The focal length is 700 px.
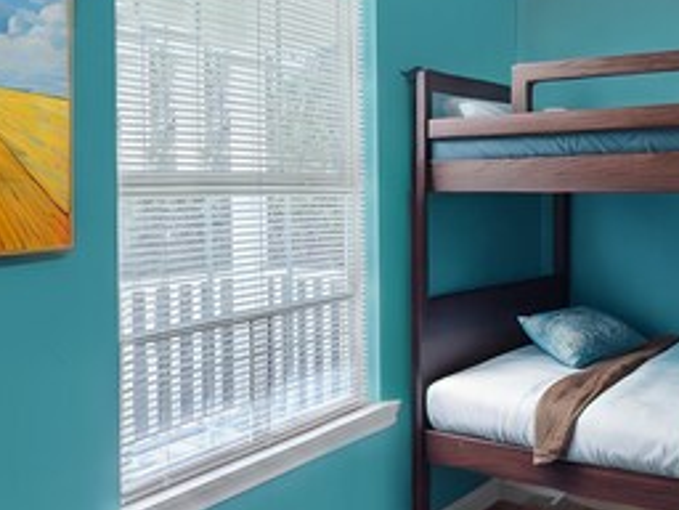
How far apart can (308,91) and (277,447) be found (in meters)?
1.13

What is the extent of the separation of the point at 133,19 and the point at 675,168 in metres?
1.56

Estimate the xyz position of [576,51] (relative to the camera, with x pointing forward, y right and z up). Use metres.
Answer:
(3.18, 1.14, 0.99)

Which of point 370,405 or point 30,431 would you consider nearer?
point 30,431

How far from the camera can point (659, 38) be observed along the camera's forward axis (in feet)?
9.58

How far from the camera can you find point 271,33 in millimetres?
2291

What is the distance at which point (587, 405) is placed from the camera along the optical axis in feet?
7.33

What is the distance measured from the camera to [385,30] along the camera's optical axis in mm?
2608

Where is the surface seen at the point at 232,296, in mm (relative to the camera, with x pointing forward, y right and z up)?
(2261, -279, -110)

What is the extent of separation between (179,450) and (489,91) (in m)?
1.79

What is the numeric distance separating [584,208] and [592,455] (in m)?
1.43

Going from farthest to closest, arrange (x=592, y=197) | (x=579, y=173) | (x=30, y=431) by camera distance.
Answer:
(x=592, y=197) → (x=579, y=173) → (x=30, y=431)

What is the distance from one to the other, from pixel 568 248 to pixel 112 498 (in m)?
2.17

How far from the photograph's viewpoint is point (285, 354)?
2433mm

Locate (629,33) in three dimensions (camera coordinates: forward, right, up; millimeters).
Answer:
(3011, 1350, 1041)

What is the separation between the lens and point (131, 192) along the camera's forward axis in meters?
2.01

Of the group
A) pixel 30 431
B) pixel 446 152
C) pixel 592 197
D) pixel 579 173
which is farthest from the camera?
pixel 592 197

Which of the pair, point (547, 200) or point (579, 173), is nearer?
point (579, 173)

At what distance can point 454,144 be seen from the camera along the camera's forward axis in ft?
8.53

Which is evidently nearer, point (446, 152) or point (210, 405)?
point (210, 405)

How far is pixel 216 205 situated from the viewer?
2.20m

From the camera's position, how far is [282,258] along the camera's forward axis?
7.89 feet

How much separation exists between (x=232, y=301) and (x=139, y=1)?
862 mm
